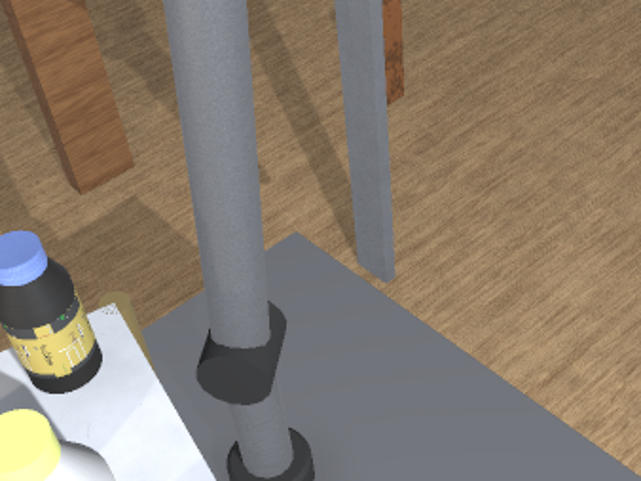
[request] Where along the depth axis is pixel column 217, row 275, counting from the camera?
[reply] about 0.60 meters
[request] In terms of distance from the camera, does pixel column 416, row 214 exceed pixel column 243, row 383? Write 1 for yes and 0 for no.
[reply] 1
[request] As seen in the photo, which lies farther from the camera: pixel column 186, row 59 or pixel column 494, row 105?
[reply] pixel column 494, row 105
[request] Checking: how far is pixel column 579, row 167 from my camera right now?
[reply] about 2.46 meters
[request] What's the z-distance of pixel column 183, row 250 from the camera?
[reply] about 2.37 meters
